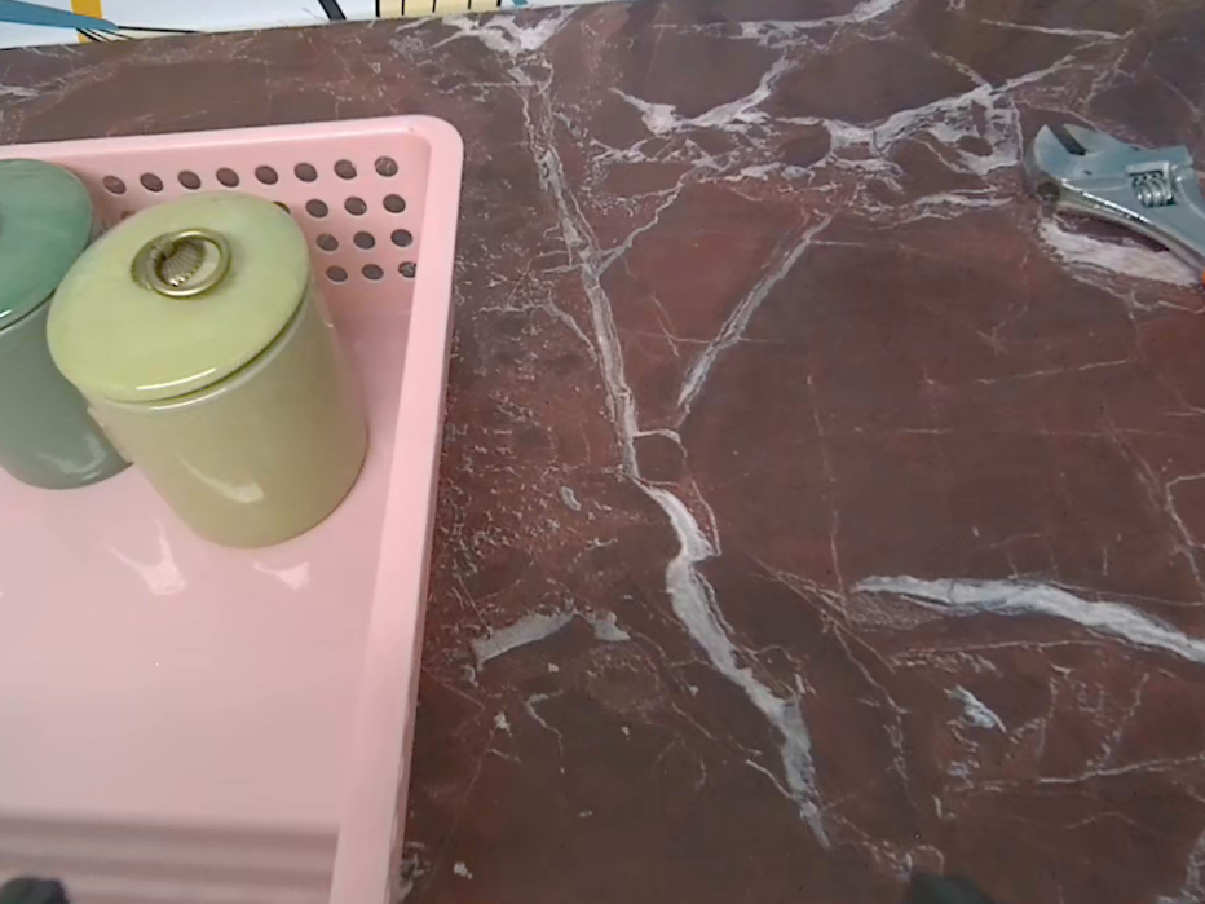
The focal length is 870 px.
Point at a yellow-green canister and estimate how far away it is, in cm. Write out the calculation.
Pixel: (194, 340)
Opposite edges: (148, 209), (264, 544)
Apparent size = √((264 − 148)² + (544 − 209)²) = 355 px
Real size ≈ 10.8 cm
Distance = focal length × real size ÷ apparent size = 870 × 10.8 ÷ 355 = 26.5 cm
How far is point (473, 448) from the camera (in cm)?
32.3
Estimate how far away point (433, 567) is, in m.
0.298
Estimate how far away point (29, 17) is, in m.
0.546
